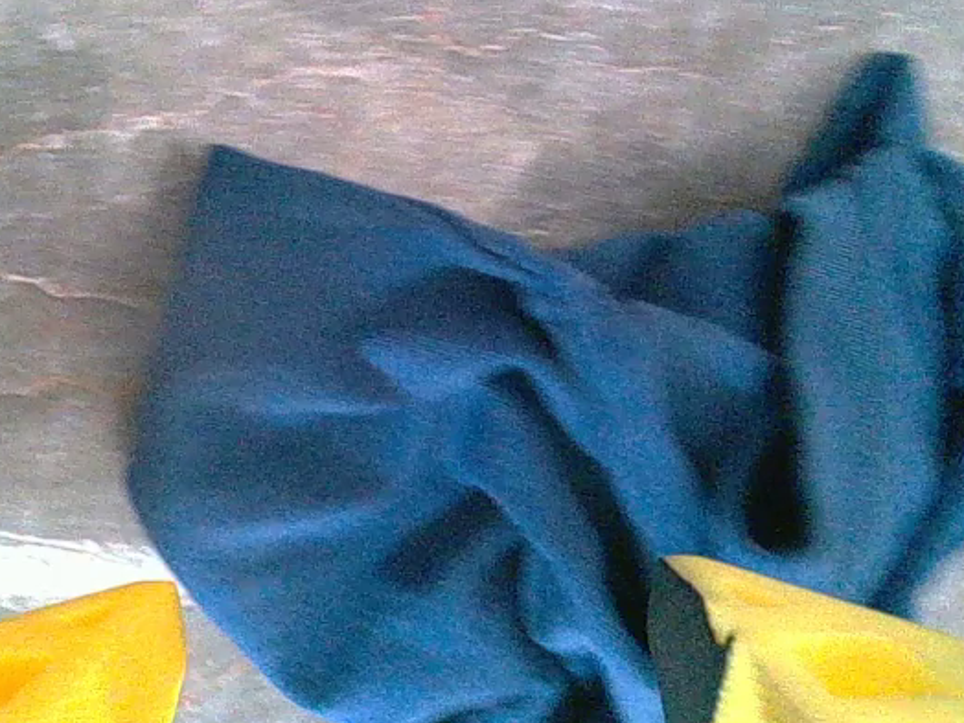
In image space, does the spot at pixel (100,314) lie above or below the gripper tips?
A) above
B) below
A
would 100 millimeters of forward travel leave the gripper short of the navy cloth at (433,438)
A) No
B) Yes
A
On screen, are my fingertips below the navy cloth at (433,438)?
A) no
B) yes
B
